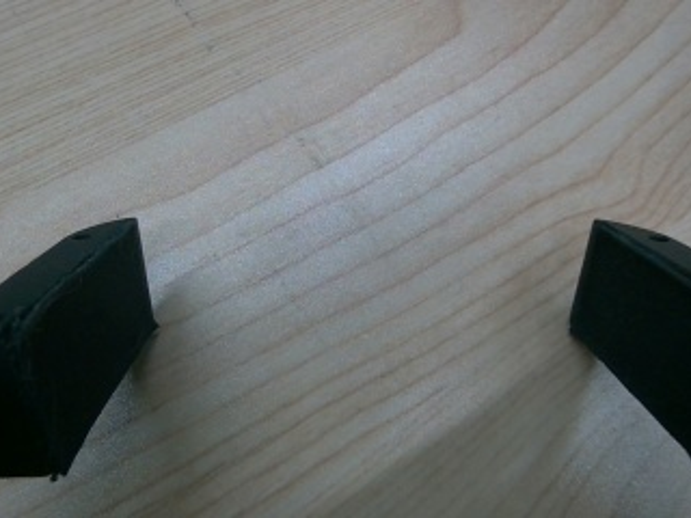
How far back from the lens is the surface at (55, 223), in millimetres? No need to be exact.
=> Maybe 112 mm.
How far into the scene is the surface at (603, 352), counting from the camera, in millimetres? No need to be exact.
=> Close to 88 mm.
depth of the surface at (277, 486)
(in millimetres) No need to be exact.
=> Depth: 92 mm.
When you look at this picture and think about how far things are from the camera, which would you say is nearer, the surface at (668, 361) or the surface at (361, 165)?
=> the surface at (668, 361)
Guess how far the surface at (199, 87) is from the lens. (in millimetres) No need to be exact.
=> The surface at (199, 87) sits about 129 mm away.
How far away does the surface at (523, 409) sit from the point where this was shot, in millimetres? No need to be exact.
=> It's roughly 99 mm from the lens.
How far are the surface at (55, 223) and the surface at (668, 361) from each other, in millimetres? No need to be exact.
=> About 130 mm, straight-line.
